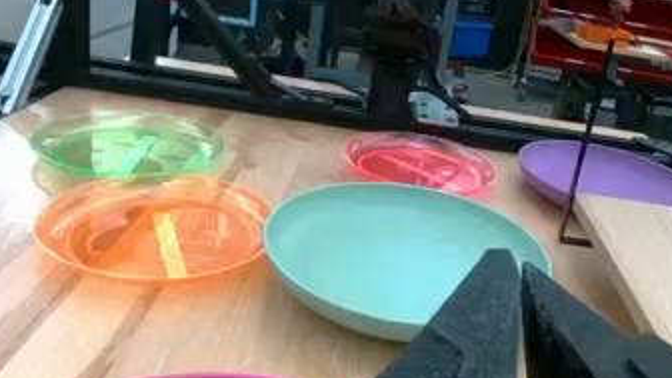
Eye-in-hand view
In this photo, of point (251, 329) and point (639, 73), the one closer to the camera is point (251, 329).
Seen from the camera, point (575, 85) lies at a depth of 309 cm.
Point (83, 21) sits 75 cm from the camera.
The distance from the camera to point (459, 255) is 48 cm.
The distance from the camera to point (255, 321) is 40 cm.
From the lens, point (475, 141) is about 74 cm away.
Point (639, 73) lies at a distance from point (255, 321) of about 316 cm.
